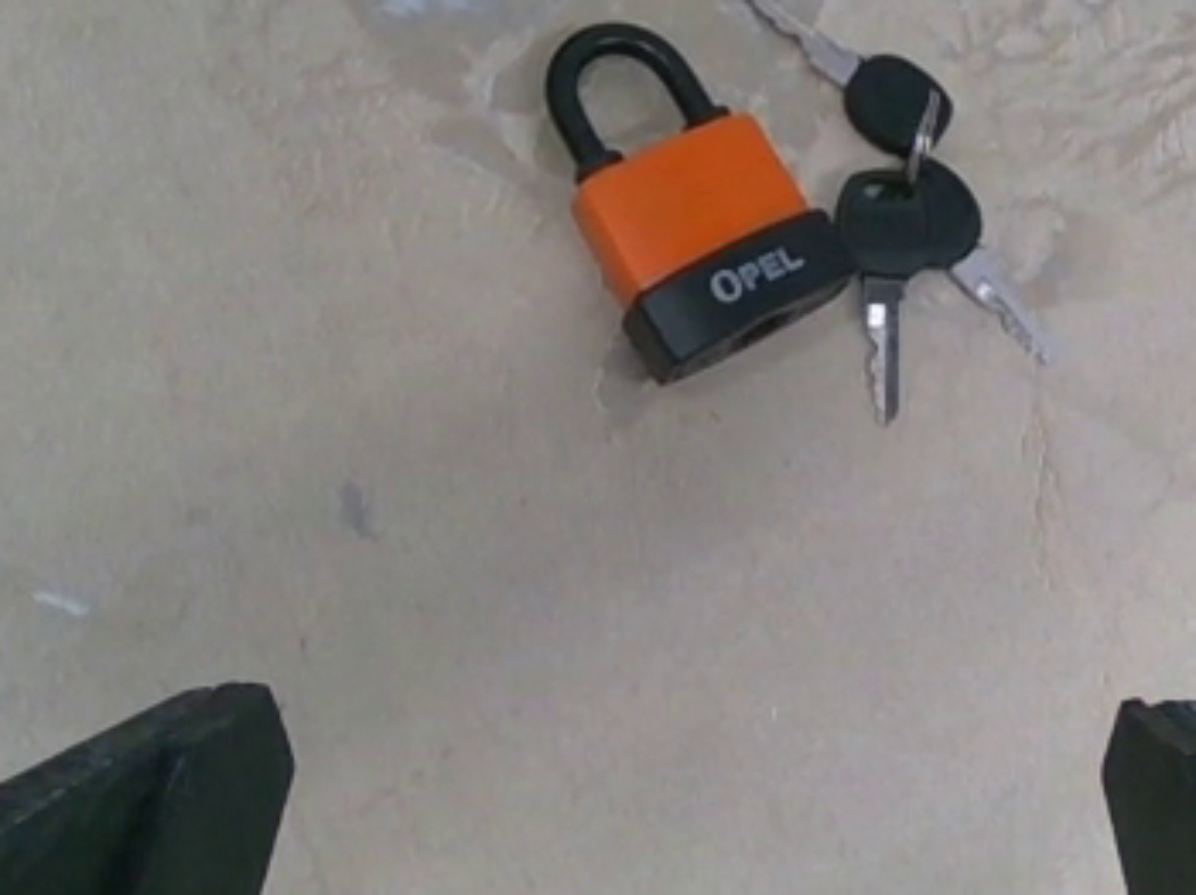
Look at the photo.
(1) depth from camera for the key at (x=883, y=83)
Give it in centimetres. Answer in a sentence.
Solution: Measured from the camera, the key at (x=883, y=83) is 32.8 cm away.
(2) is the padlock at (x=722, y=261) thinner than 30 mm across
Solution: nope
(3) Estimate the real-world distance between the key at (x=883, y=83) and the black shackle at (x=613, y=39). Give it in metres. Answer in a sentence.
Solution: Going straight from the key at (x=883, y=83) to the black shackle at (x=613, y=39) covers 0.062 m.
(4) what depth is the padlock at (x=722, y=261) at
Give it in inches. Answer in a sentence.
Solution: The range from the camera to the padlock at (x=722, y=261) is 11.3 in.
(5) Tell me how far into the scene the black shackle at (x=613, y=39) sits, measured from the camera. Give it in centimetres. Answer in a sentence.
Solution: The distance between the lens and the black shackle at (x=613, y=39) is 30.4 cm.
